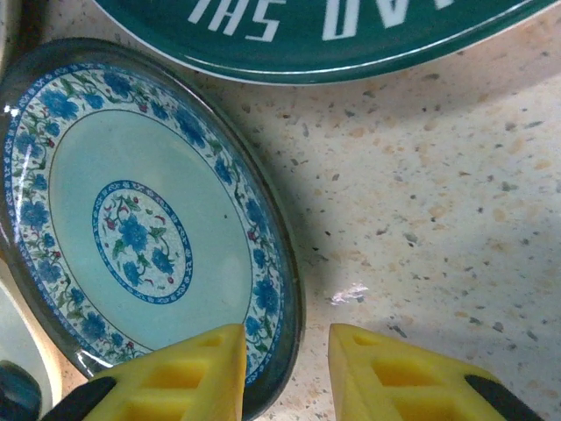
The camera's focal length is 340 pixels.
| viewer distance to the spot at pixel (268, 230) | 0.10 metres |
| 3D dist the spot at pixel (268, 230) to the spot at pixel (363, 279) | 0.03 metres |
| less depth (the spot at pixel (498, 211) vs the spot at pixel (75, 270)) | the spot at pixel (498, 211) |
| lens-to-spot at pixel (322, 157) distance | 0.10 metres |
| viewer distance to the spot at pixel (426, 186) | 0.09 metres |
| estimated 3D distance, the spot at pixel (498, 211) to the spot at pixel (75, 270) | 0.18 metres |
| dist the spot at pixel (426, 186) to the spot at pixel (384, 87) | 0.03 metres |
